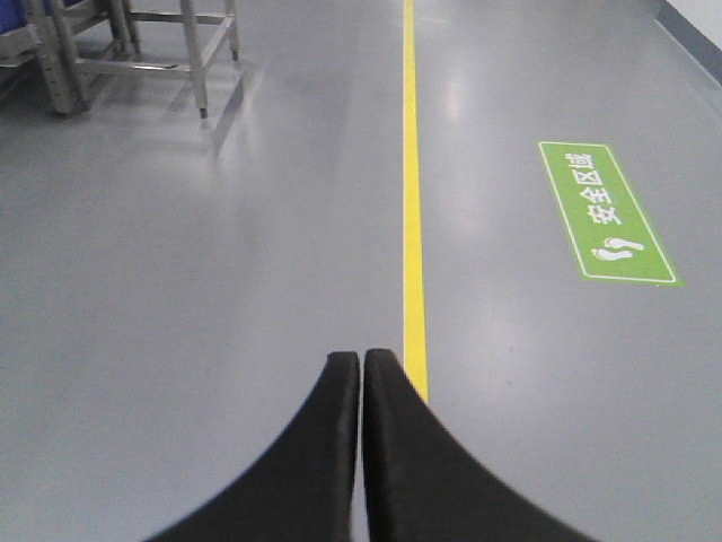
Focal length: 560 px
Depth of the point at (371,263) from the viewer?

around 1.63 m

i need the depth for the point at (634,53)

around 2.98 m

Who is nearer to the camera, the point at (626,76) or the point at (697,508)?

the point at (697,508)

How far away from the viewer does the point at (475,73) sit?

around 2.69 m

Work out how far the point at (350,320) is from the camera's viewpoint.

around 1.47 m

How much distance separates the camera from the point at (304,57)?

around 2.75 m

Tell me the distance between the point at (371,263) and the point at (304,57).

around 1.53 m

how far is it the point at (350,320) to the point at (697,508)

around 0.85 m

